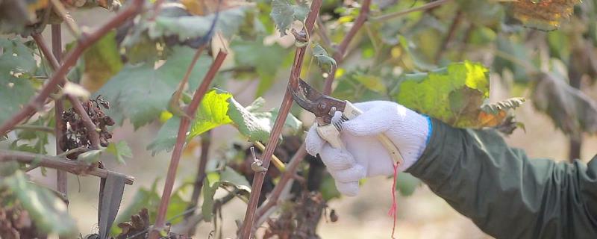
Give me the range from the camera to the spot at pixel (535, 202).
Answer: 1.50m.
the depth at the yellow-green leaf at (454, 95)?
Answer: 1.49m.
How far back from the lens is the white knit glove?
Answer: 1.48m.
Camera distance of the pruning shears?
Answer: 1.36m.
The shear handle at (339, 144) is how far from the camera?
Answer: 1.41m.
